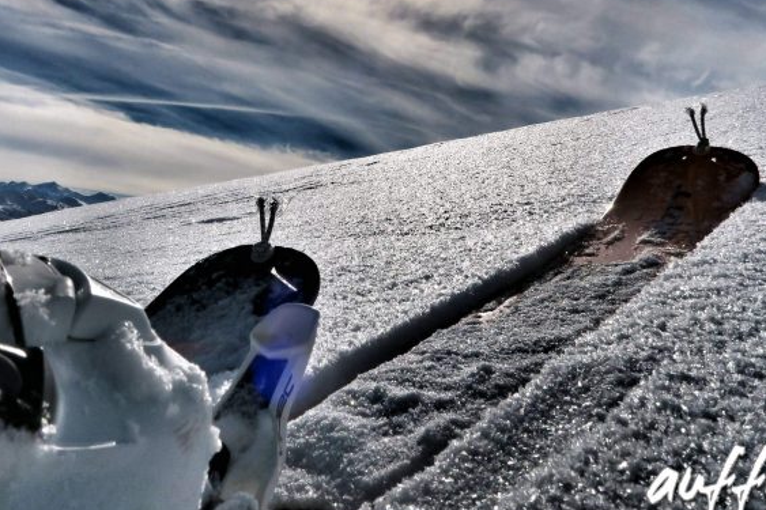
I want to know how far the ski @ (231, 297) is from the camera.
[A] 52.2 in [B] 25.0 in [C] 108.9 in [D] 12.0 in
B
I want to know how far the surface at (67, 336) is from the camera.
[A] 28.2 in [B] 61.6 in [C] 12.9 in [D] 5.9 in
C
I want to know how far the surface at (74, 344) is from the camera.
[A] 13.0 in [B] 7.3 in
A
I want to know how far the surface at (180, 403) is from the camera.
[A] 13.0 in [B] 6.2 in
A
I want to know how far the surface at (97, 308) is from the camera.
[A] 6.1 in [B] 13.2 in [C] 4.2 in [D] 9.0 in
B
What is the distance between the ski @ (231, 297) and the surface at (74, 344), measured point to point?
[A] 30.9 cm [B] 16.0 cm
A
